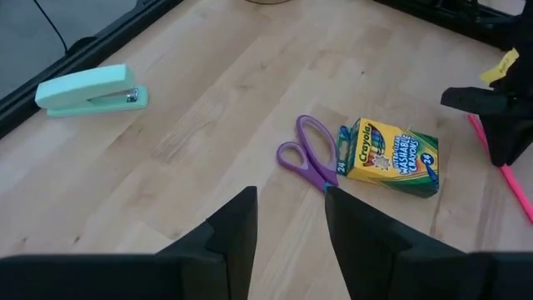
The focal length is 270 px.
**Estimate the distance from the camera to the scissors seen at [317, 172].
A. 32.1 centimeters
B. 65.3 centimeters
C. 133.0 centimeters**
A.

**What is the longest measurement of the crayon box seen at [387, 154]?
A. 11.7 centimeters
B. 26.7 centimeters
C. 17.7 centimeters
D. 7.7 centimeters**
A.

